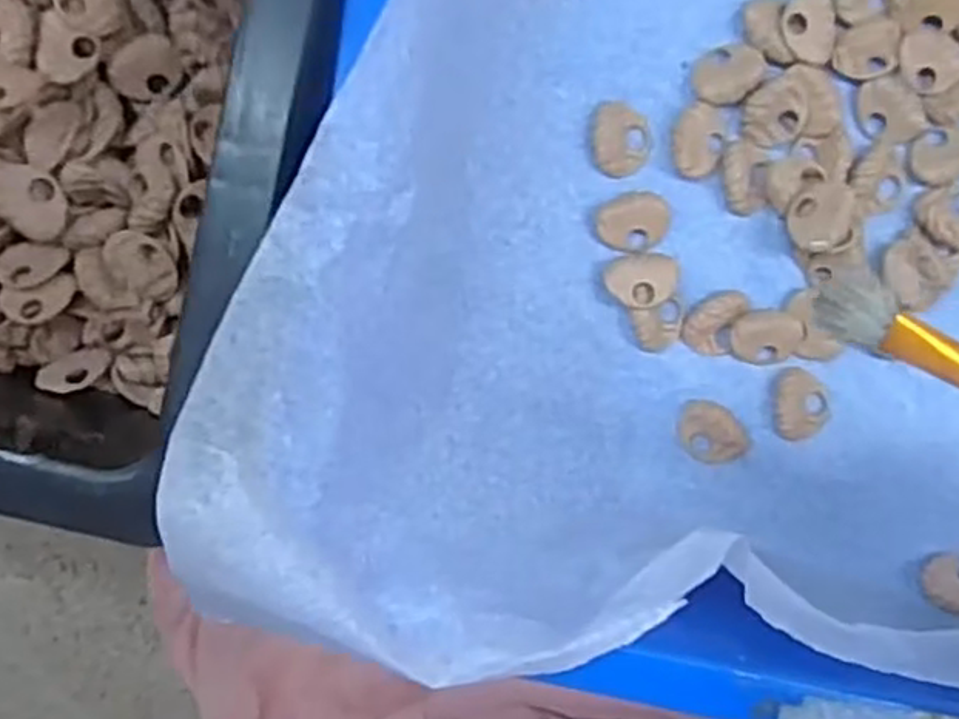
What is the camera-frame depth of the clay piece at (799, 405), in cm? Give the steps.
Edge pixels: (796, 367), (796, 443)
Physical size parallel to the image plane ≈ 2.5 cm
Size in pixels = 443 - 367 = 76 px
Focal length ≈ 960 px
Depth = focal length * physical size / size in pixels = 960 * 2.5 / 76 = 31.6 cm
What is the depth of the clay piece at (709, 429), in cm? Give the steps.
Edge pixels: (677, 436), (750, 436)
Physical size parallel to the image plane ≈ 2.4 cm
Size in pixels = 750 - 677 = 73 px
Depth = focal length * physical size / size in pixels = 960 * 2.4 / 73 = 31.6 cm
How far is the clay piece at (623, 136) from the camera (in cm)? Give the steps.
Edge pixels: (619, 102), (619, 179)
Physical size parallel to the image plane ≈ 2.5 cm
Size in pixels = 179 - 102 = 77 px
Depth = focal length * physical size / size in pixels = 960 * 2.5 / 77 = 31.2 cm
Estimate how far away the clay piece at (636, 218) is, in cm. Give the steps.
Edge pixels: (592, 222), (670, 222)
Physical size parallel to the image plane ≈ 2.5 cm
Size in pixels = 670 - 592 = 78 px
Depth = focal length * physical size / size in pixels = 960 * 2.5 / 78 = 30.8 cm
